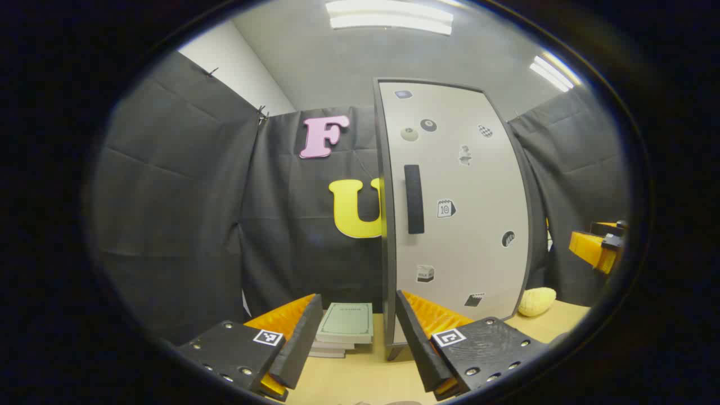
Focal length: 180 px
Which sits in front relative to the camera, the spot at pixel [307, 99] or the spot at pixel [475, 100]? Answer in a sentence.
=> Between the spot at pixel [307, 99] and the spot at pixel [475, 100], the lens is nearest to the spot at pixel [475, 100].
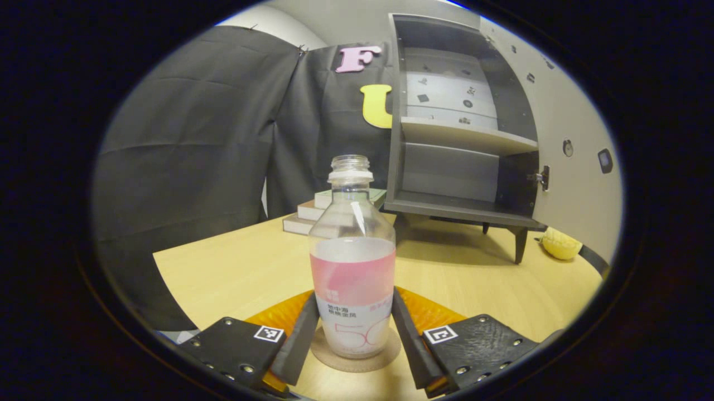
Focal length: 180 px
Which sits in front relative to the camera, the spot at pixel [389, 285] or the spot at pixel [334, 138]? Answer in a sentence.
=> Between the spot at pixel [389, 285] and the spot at pixel [334, 138], the lens is nearest to the spot at pixel [389, 285].
